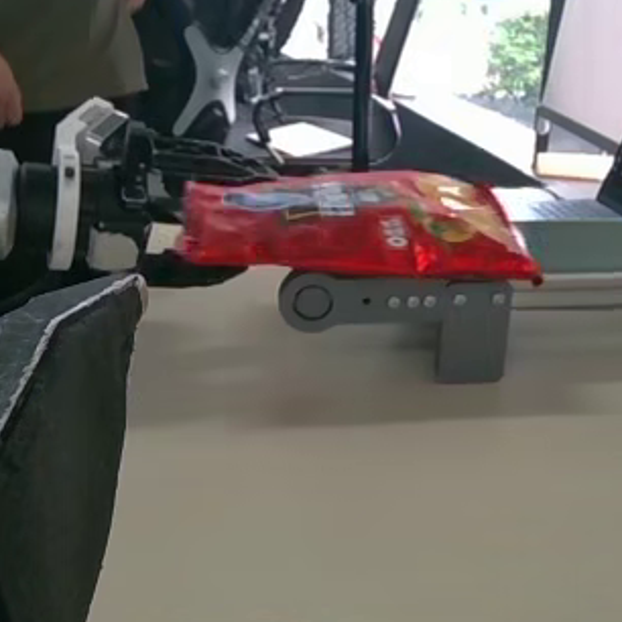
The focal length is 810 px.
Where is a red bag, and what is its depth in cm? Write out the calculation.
Location: (383, 224)
Edges: (185, 216), (514, 228)
Span in pixels = sqrt((514 - 185)^2 + (228 - 216)^2) = 329 px
True span: about 18.6 cm
Depth = focal length * true span / span in pixels = 810 * 18.6 / 329 = 45.8 cm
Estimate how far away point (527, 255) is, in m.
0.444
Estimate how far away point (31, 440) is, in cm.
6.7
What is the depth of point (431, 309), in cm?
44.3
